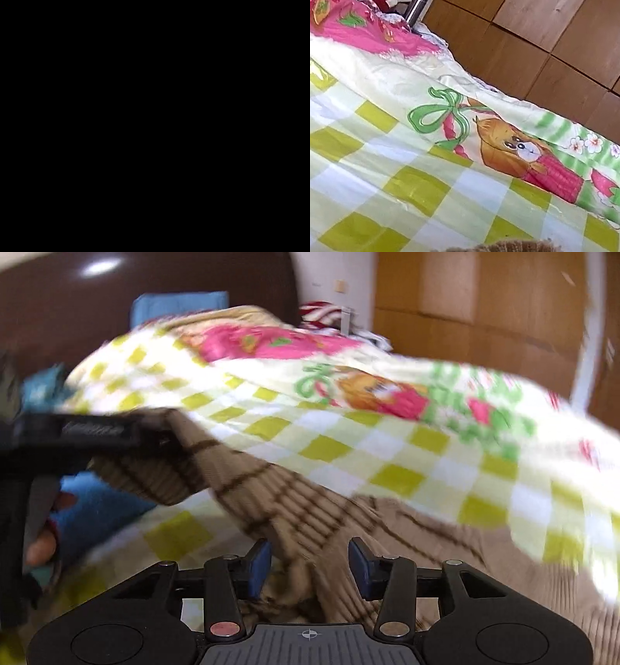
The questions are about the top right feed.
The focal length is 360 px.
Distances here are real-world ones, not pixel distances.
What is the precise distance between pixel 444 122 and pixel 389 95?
8.9 centimetres

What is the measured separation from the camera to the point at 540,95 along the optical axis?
2.177 meters

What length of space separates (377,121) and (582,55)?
1862 millimetres

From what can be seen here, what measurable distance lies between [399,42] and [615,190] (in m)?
0.744

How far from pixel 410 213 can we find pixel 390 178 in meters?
0.053

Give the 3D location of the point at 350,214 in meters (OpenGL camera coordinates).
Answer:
(-0.094, -0.065, -0.274)

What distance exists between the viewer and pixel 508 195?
413 millimetres

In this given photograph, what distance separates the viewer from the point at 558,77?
2.137 meters

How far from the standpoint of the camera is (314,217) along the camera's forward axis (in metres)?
0.250

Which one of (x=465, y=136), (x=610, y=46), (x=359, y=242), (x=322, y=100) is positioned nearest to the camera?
(x=359, y=242)

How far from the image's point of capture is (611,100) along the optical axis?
2.070m

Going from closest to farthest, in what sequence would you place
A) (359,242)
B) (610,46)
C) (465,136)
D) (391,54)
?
(359,242), (465,136), (391,54), (610,46)

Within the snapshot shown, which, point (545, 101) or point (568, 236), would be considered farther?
point (545, 101)

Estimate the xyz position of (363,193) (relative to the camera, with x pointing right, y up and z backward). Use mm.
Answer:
(-92, -56, -311)

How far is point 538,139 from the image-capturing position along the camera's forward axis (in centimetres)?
83.2

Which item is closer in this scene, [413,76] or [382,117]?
[382,117]

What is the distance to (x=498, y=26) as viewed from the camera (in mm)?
2195

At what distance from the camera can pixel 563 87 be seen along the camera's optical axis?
2.136 m

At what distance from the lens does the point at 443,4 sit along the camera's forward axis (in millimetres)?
2275

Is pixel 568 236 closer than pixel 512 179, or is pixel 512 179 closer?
pixel 568 236

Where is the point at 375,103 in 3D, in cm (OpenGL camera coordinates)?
(-12.3, 3.4, -48.4)

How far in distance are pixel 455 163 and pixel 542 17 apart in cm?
188.4

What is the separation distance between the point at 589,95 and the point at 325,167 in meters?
1.995
